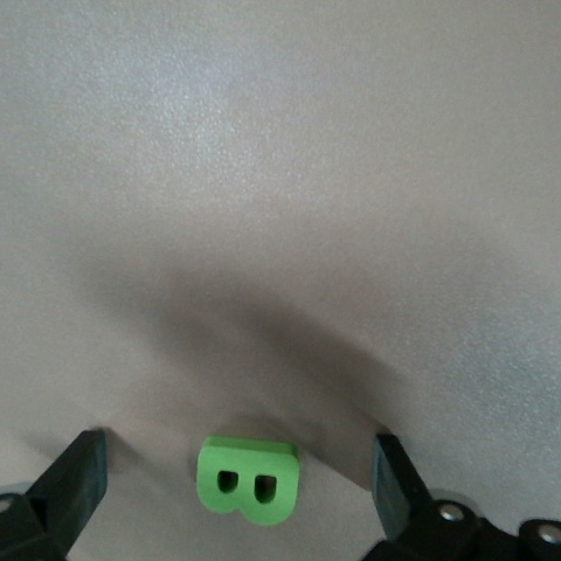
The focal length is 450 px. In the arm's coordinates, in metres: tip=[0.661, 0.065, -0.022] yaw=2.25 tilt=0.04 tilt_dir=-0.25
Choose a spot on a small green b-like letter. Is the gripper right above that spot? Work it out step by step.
Small green b-like letter: at (247, 476)
Spot straight below the gripper: (239, 456)
Offset right in the picture ≈ 0.006 m
Offset up in the picture ≈ 0.008 m, ignoring height (the point only appears below the landing spot because of the viewpoint)
Picture right, in the arm's axes = (cos(yaw), sin(yaw)) = (cos(2.25), sin(2.25)) = (-0.628, 0.778)
Picture up, in the arm's axes = (-sin(yaw), cos(yaw)) = (-0.778, -0.628)
Move = offset right × picture right + offset up × picture up = 0.006 × (-0.628, 0.778) + 0.008 × (-0.778, -0.628) = (-0.010, 0.000) m
New position = tip + move = (0.661, 0.065) + (-0.010, 0.000) = (0.651, 0.065) m
Distance to move = √((-0.010)² + 0.000²) = 0.010 m
Lined up (within 0.02 m)? 0.010 < 0.02, so yes
